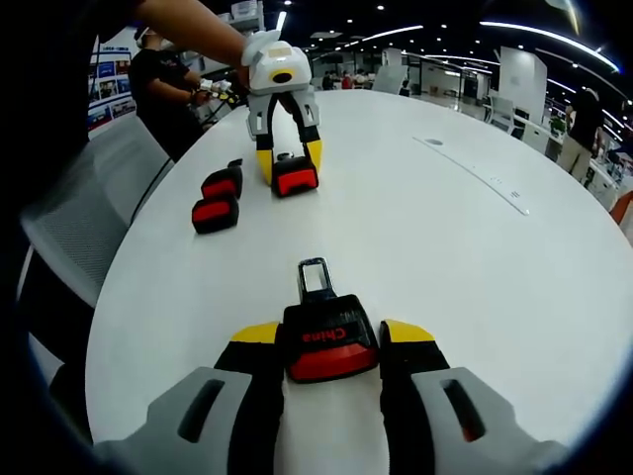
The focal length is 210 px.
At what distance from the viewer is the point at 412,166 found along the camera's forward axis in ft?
0.955

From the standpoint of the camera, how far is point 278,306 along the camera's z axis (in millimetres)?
139

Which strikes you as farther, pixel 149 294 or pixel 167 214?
pixel 167 214

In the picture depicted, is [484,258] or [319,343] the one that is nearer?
[319,343]

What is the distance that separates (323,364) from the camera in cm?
8.8

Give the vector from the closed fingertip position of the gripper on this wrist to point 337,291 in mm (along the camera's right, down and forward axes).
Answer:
(7, -21, 19)

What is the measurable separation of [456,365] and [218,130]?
0.966 m

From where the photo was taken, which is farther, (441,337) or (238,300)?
(238,300)

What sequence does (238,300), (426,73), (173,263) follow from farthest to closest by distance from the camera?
(426,73)
(173,263)
(238,300)

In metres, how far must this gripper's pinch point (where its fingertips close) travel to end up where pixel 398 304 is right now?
0.050

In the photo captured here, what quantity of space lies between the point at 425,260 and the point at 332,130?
1.369ft

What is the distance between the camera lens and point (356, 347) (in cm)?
9.2

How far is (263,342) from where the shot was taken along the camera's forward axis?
0.082 m

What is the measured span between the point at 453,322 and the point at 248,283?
155 mm

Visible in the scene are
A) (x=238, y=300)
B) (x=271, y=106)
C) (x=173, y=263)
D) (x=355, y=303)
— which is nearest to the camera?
(x=355, y=303)

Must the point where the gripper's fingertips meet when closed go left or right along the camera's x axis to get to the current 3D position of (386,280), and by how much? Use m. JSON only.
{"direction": "right", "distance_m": 0.043}

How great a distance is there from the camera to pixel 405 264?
0.514 ft

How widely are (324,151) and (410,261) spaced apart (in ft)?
0.873

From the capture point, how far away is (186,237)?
0.206 m

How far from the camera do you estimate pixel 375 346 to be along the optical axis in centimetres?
9.3

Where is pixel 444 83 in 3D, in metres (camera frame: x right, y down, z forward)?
(3.545, -4.360, 4.121)

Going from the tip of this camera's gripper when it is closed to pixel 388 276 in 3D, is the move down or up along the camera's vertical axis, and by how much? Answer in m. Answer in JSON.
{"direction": "up", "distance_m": 0.029}

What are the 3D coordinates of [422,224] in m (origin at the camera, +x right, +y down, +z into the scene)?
(0.099, -0.009, 0.191)

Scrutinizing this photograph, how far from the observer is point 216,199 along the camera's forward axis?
203mm

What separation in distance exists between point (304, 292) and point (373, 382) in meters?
0.074

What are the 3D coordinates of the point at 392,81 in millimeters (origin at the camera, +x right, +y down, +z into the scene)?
(535, -1170, 1234)

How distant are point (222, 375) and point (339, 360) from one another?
0.057 meters
